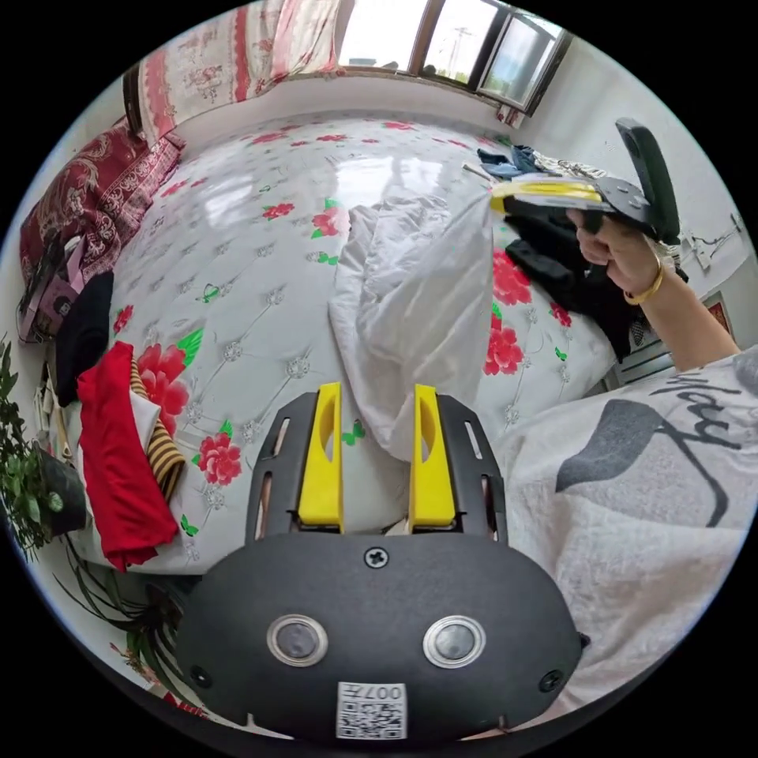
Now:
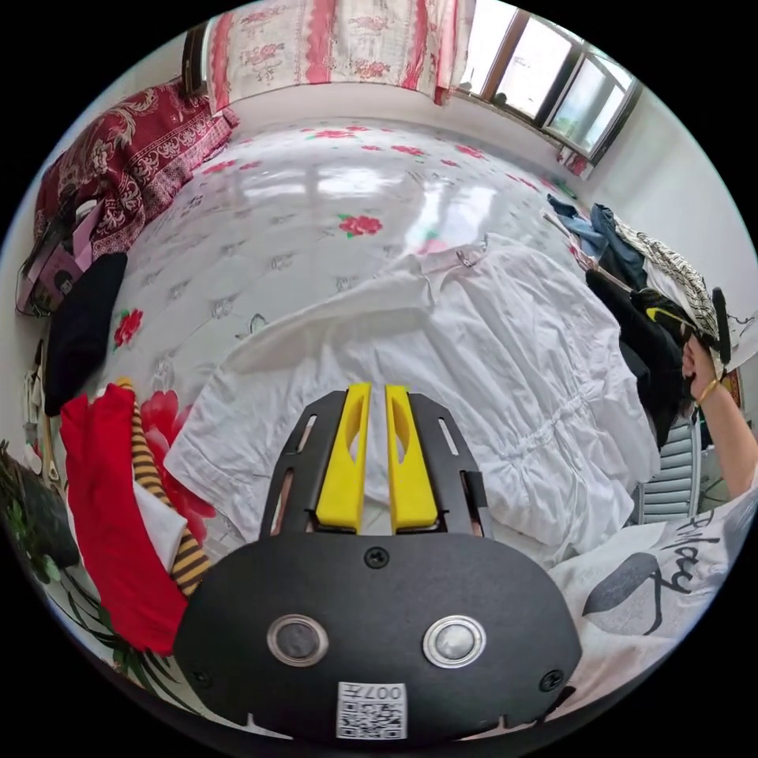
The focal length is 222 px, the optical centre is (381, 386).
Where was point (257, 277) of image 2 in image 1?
[209, 262]
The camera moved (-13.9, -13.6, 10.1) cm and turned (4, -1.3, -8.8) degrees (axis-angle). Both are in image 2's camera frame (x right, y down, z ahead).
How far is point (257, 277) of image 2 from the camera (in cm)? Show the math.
In image 1: (209, 262)
Lens distortion: too large to triangulate
Depth by eye ~ 28.9 cm
